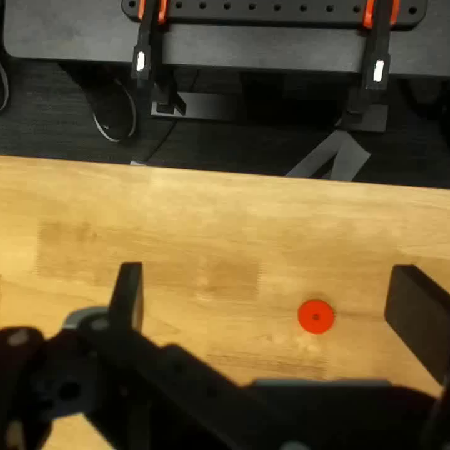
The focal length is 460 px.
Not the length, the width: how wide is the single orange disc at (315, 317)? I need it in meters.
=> 0.039 metres
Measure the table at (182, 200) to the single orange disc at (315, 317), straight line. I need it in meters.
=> 0.196 metres
